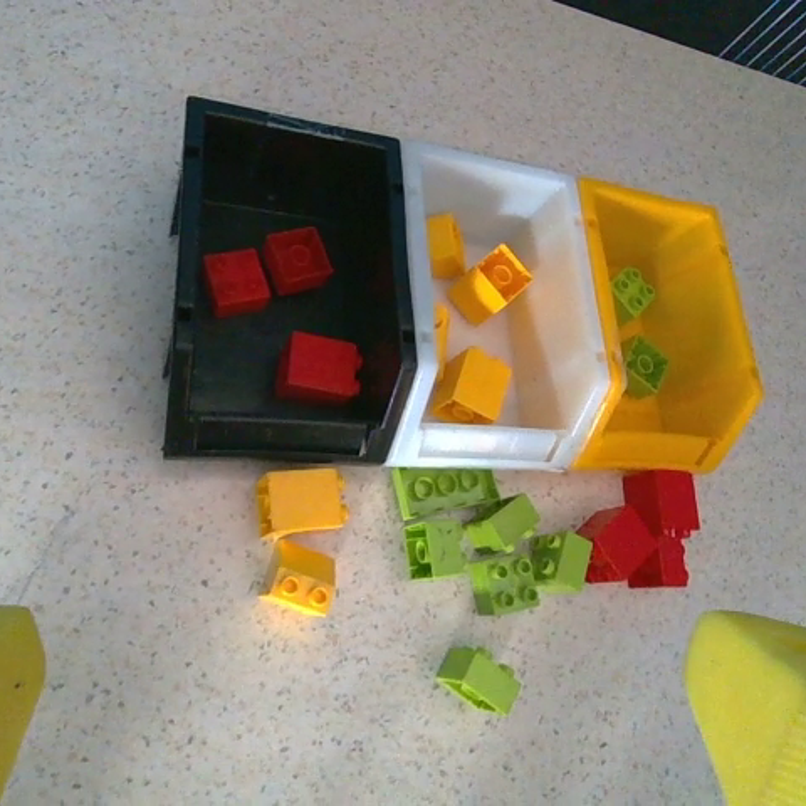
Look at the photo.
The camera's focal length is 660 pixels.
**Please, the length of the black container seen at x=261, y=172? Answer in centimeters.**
18.3 centimeters

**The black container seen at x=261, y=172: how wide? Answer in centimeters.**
11.8 centimeters

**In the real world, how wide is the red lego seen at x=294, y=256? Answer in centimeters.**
3.6 centimeters

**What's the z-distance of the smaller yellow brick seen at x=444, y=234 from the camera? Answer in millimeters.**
425 millimeters

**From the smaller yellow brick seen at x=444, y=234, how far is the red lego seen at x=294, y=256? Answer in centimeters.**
10.1 centimeters

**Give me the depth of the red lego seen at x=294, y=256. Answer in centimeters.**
39.8 centimeters

